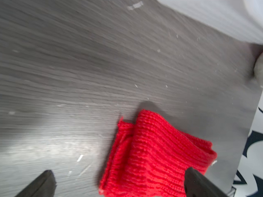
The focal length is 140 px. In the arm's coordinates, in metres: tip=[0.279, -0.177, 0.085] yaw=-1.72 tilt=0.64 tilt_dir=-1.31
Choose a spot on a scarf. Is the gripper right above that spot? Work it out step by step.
Scarf: at (152, 162)
Going straight down, the gripper lands at: (80, 137)
Gap right in the picture ~ 0.074 m
Gap up in the picture ~ -0.037 m
Picture right, in the arm's axes = (cos(yaw), sin(yaw)) = (cos(-1.72), sin(-1.72)) = (-0.149, -0.989)
Picture up, in the arm's axes = (-sin(yaw), cos(yaw)) = (0.989, -0.149)
Move = gap right * picture right + gap up * picture up = 0.074 * (-0.149, -0.989) + (-0.037) * (0.989, -0.149) = (-0.048, -0.068) m
Goal = tip + move = (0.279, -0.177) + (-0.048, -0.068) = (0.231, -0.245) m
Length of the move = sqrt((-0.048)**2 + (-0.068)**2) = 0.083 m
Lined up (within 0.02 m)? 0.083 >= 0.02, so no
